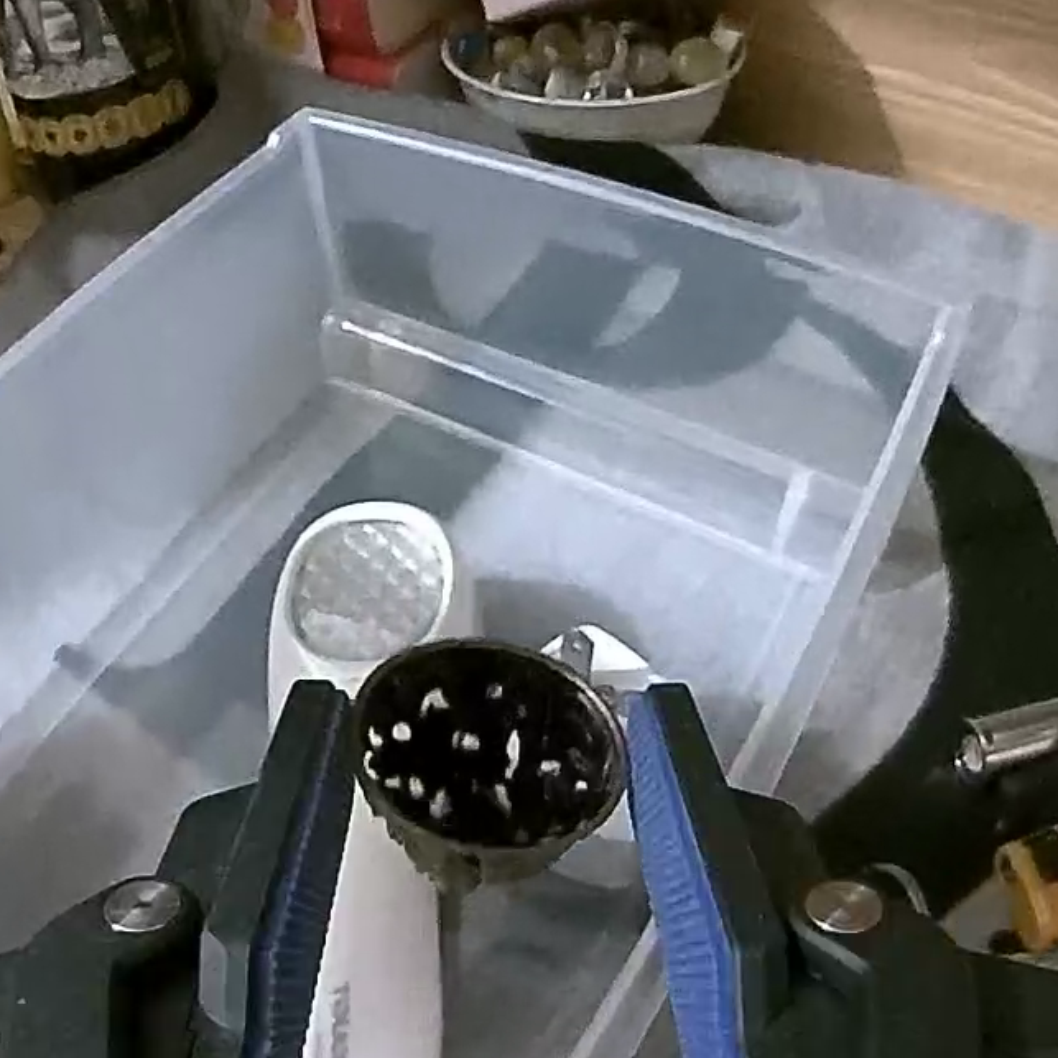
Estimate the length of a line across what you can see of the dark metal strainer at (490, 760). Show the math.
Real size ~ 3.2 cm
Endpoints: (467, 640), (514, 878)
Size in the image = sqrt((514 - 467)**2 + (878 - 640)**2) = 243 px
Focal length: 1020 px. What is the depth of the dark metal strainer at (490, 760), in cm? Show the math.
Depth = focal length * real size / size in the image = 1020 * 3.2 / 243 = 13.4 cm
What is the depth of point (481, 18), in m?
0.340
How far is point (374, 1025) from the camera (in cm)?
14.2
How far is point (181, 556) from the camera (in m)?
0.243
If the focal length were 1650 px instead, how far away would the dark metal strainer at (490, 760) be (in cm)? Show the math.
Depth = focal length * real size / size in the image = 1650 * 3.2 / 243 = 21.7 cm
